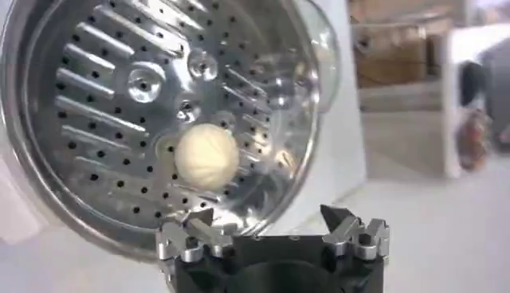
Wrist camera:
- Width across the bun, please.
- 7.1 cm
